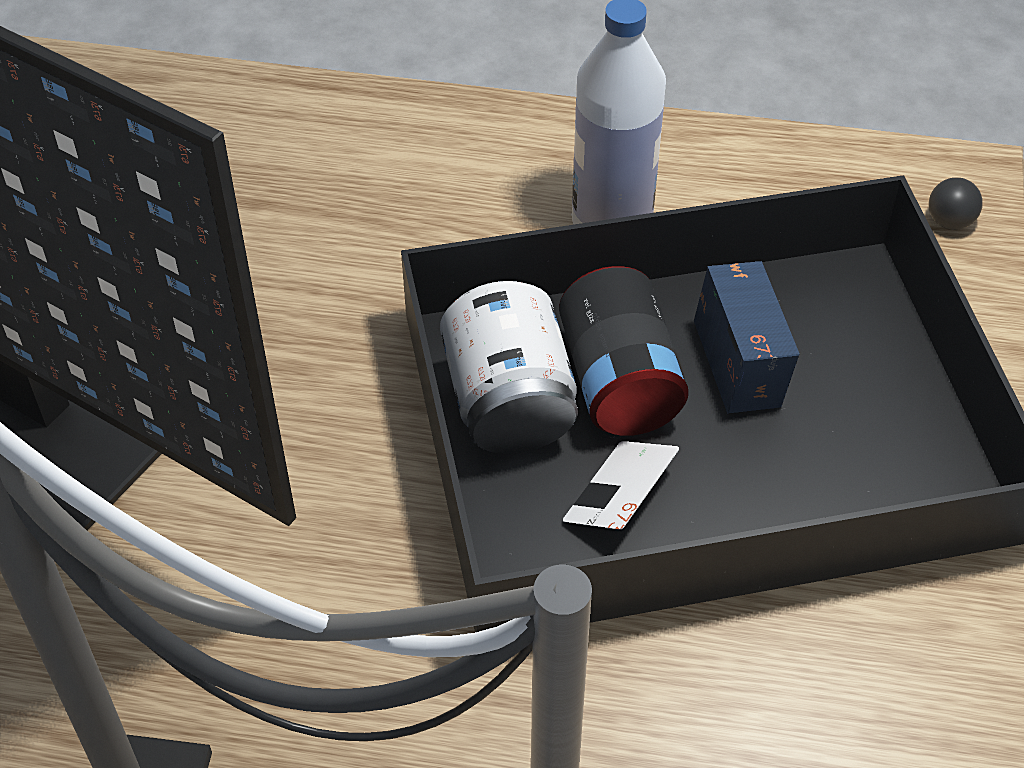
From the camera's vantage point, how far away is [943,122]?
8.038ft

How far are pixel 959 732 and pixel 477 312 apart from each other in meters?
0.43

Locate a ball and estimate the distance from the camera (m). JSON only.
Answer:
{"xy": [955, 203], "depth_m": 1.303}

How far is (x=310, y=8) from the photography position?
2.62m

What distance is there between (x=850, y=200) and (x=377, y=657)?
20.45 inches

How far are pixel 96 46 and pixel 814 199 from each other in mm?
676

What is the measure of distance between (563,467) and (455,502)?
0.12m

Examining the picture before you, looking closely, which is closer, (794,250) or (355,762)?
(355,762)

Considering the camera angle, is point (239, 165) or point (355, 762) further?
point (239, 165)

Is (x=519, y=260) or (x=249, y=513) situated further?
(x=519, y=260)

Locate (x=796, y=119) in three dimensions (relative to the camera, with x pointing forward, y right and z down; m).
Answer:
(2.455, 0.432, -0.402)

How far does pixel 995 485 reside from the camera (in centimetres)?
117.1

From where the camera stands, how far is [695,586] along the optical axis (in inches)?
43.11

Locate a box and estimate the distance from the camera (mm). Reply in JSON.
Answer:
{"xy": [745, 337], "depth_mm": 1174}

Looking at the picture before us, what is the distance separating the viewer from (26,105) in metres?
0.86

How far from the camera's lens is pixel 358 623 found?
76.9 cm

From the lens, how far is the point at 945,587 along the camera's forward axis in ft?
3.68

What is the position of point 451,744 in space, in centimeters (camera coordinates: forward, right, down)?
(104.8, -3.9, 23.4)

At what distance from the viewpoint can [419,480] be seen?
46.39 inches
